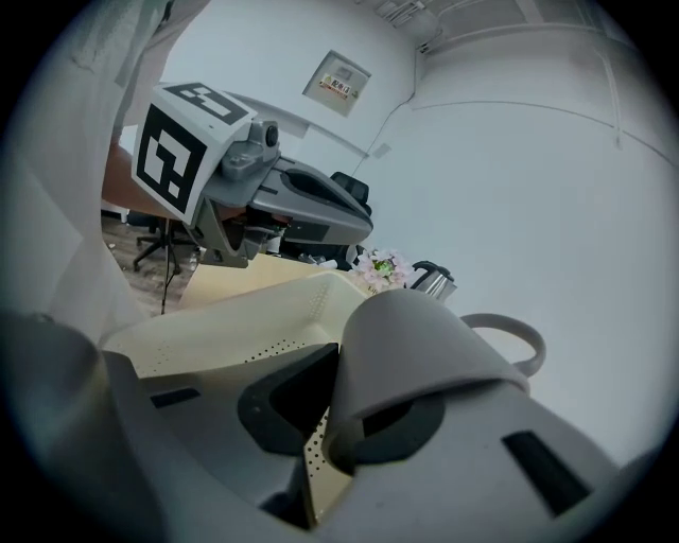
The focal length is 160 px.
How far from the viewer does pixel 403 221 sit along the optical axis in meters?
1.009

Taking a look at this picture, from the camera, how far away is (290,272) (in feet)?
1.523

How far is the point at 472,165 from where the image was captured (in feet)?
2.055

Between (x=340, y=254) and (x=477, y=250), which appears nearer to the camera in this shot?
(x=477, y=250)

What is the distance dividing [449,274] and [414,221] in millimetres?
509

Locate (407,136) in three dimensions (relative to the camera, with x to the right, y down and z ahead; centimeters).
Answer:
(54.3, -109.7, 102.5)

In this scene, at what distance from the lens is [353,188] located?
3.746 ft

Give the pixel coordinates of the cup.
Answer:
(424, 349)

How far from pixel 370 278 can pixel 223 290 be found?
465mm

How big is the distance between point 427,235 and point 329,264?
652 millimetres

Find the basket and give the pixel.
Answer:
[211,317]

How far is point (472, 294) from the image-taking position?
0.605 meters

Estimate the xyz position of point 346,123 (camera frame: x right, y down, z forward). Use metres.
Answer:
(0.043, -1.269, 1.095)

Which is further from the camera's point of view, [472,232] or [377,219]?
[377,219]

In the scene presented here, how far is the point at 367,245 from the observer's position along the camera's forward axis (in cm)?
123.4

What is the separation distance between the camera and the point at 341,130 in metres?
1.127

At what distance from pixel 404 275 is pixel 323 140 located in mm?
1344

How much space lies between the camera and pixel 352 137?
1.186m

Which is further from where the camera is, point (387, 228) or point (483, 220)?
point (387, 228)
